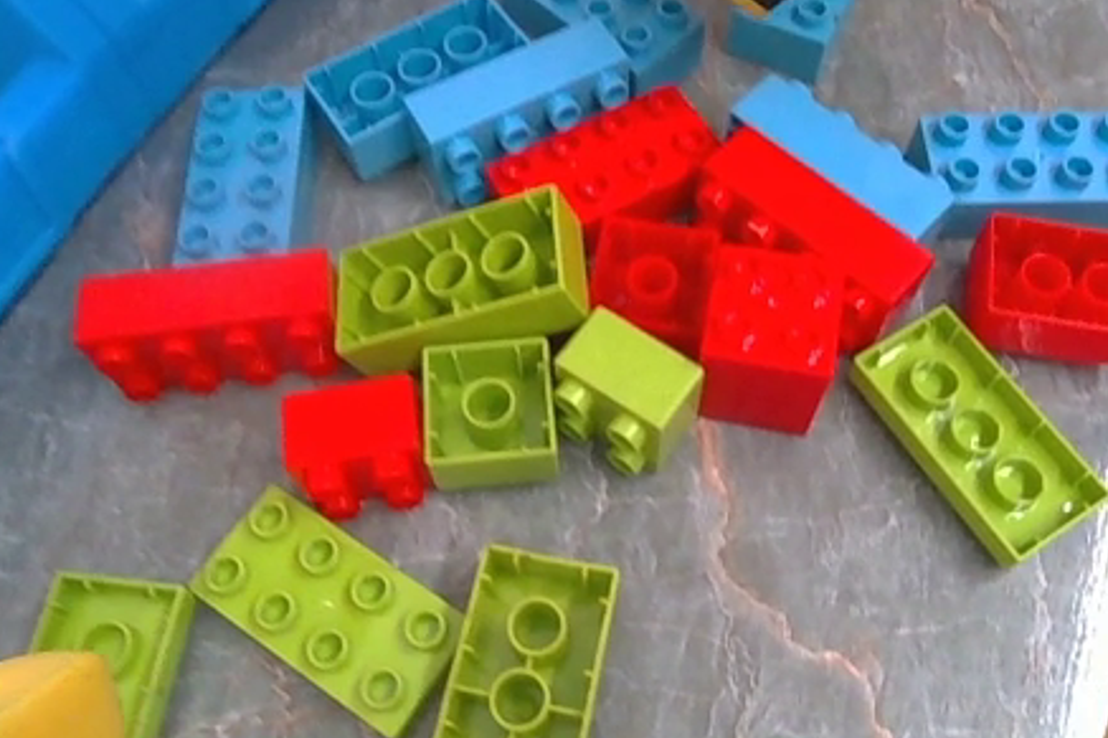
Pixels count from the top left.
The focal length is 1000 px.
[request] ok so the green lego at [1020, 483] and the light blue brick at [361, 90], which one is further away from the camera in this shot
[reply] I'd go with the light blue brick.
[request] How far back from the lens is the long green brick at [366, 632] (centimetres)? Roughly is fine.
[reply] Looks like 23 centimetres.
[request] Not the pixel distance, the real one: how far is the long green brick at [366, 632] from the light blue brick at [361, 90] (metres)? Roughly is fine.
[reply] I'd say 0.16 metres.
